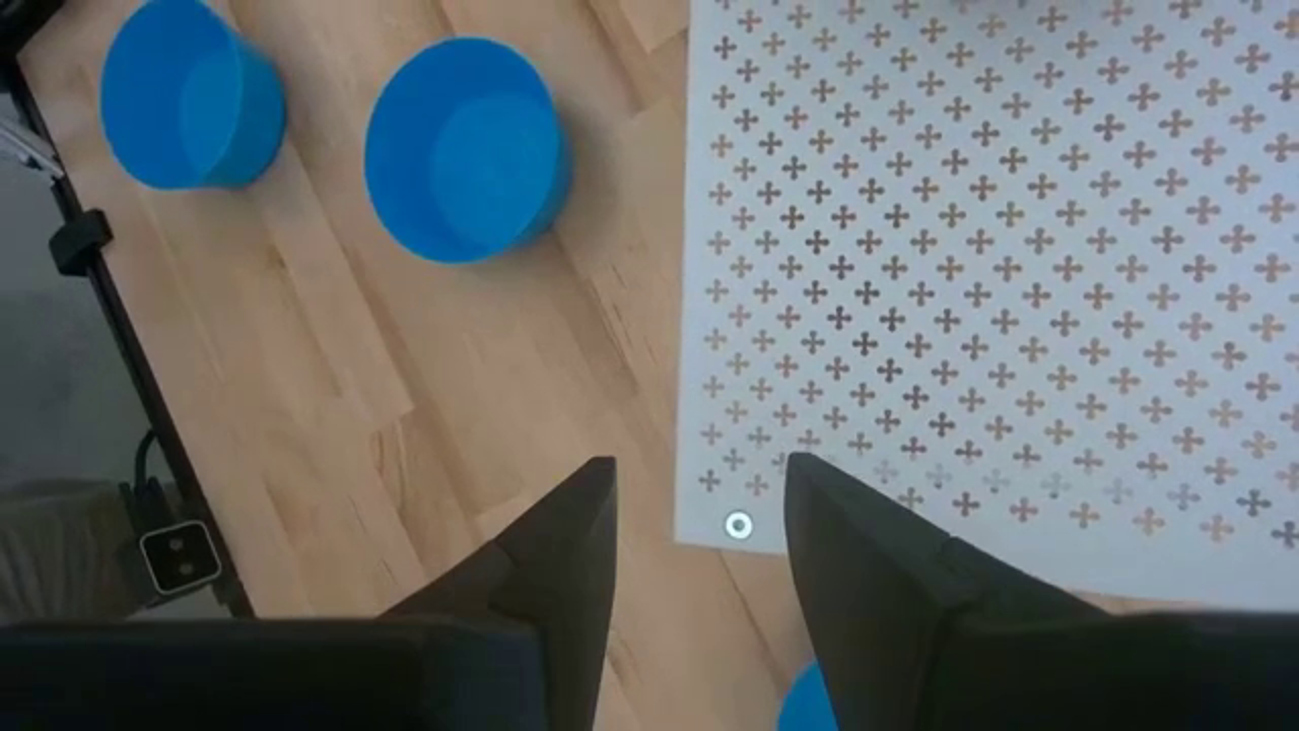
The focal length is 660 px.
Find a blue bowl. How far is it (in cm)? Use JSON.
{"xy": [467, 149], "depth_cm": 39.2}
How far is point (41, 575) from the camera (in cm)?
44.1
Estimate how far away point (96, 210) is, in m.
0.489
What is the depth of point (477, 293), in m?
0.400
